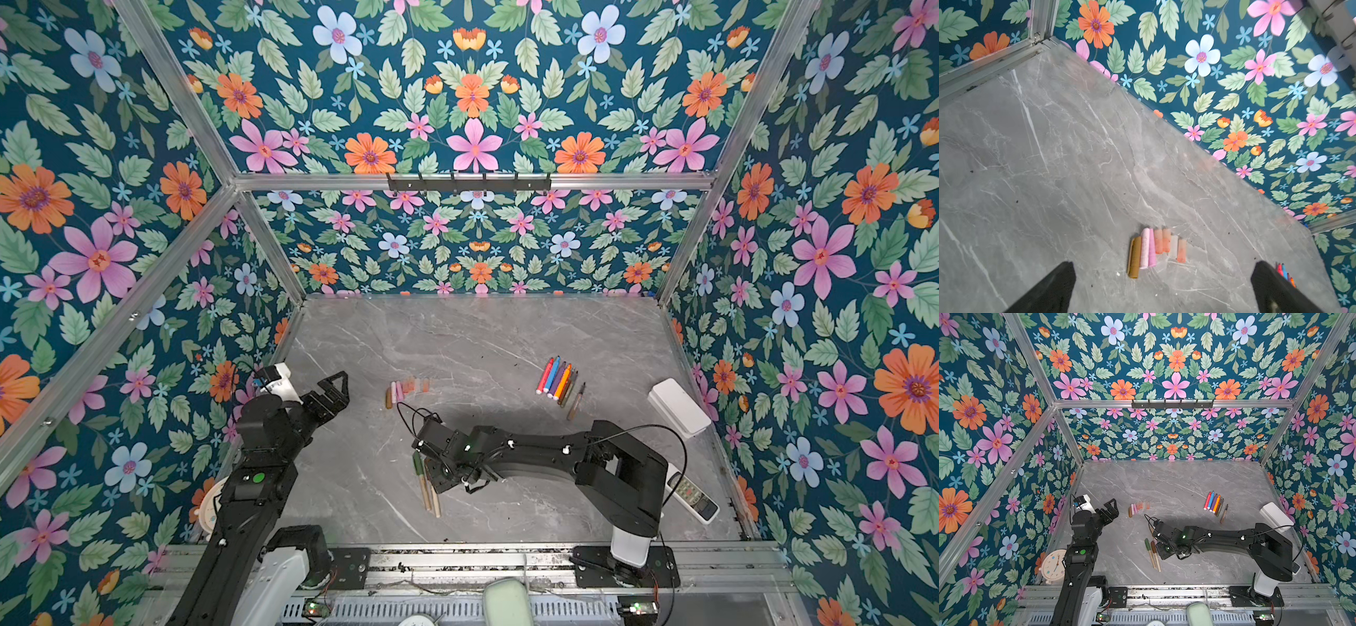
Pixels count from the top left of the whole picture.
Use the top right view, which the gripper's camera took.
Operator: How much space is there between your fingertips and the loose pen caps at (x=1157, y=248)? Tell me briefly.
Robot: 23.6 cm away.
